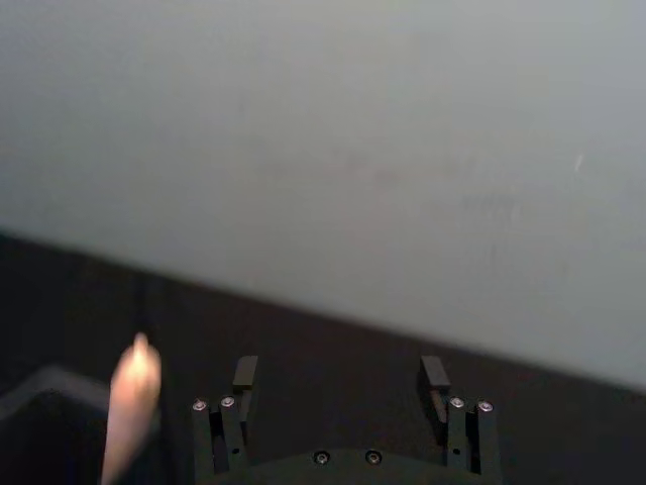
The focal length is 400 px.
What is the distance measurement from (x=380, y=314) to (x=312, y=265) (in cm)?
9.2

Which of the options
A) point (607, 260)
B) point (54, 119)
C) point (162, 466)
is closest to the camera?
point (162, 466)

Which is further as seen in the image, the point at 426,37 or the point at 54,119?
the point at 54,119

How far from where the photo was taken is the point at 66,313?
1.352 feet

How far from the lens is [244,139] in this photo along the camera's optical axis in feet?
1.333

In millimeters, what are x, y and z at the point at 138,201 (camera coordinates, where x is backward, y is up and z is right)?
(-477, 50, -219)

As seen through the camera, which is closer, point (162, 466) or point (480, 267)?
point (162, 466)

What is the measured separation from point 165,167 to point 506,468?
0.432 metres

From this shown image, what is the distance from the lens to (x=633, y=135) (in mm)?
309

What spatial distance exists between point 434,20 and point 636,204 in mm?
225

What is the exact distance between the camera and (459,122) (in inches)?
13.45

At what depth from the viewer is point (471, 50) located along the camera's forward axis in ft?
1.044

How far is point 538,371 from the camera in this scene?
383 millimetres

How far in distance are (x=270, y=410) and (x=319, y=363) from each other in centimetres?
7.0

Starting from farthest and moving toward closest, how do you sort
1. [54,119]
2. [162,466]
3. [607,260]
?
[54,119] → [607,260] → [162,466]

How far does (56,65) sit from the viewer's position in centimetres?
43.8

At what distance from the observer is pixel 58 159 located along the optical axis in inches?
19.25

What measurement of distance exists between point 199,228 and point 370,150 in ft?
0.728

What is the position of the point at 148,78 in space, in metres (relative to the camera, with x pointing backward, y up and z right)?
(-0.411, 0.172, -0.179)

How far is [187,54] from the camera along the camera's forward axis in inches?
15.34

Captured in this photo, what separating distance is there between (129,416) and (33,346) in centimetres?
30.2

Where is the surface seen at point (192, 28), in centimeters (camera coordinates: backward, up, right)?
(-37.9, 20.6, -12.3)
